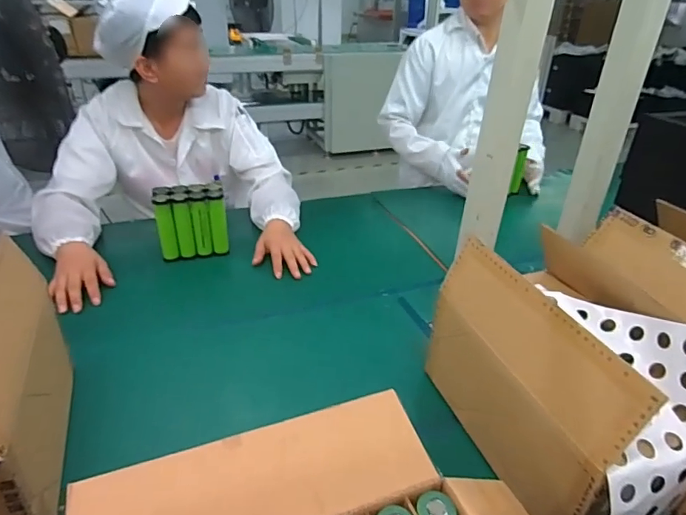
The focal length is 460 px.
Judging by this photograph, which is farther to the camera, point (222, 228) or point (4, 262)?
point (222, 228)

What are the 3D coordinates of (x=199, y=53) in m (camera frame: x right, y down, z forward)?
(-0.329, -0.467, 1.061)

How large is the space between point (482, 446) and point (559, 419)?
0.556 feet

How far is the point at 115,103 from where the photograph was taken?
1143 millimetres

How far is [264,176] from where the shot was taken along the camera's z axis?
120.5 centimetres

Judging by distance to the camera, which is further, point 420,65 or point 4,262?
point 420,65

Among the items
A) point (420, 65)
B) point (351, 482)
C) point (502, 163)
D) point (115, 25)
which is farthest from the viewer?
point (420, 65)

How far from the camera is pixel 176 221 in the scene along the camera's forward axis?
92.9 cm

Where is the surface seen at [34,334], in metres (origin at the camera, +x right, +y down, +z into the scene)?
(-0.359, 0.090, 0.538)

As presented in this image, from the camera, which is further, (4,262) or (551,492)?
(4,262)

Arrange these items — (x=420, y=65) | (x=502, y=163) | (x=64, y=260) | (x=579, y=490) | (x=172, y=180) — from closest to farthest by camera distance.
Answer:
(x=579, y=490) → (x=502, y=163) → (x=64, y=260) → (x=172, y=180) → (x=420, y=65)

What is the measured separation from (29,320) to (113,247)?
1.564 ft

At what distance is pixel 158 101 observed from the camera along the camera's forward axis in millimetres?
1145

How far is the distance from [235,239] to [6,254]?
530mm

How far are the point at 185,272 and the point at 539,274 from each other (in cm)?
67.4

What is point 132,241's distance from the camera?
3.410 ft

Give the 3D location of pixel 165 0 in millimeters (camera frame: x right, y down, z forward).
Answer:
(-377, -546, 983)

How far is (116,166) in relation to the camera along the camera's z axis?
1.153 m

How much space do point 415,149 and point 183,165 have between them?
641 millimetres

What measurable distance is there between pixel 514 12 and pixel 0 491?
2.352 feet

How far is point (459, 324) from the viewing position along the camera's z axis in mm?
605

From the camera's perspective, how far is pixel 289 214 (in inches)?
41.60

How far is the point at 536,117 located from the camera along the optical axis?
4.969 ft
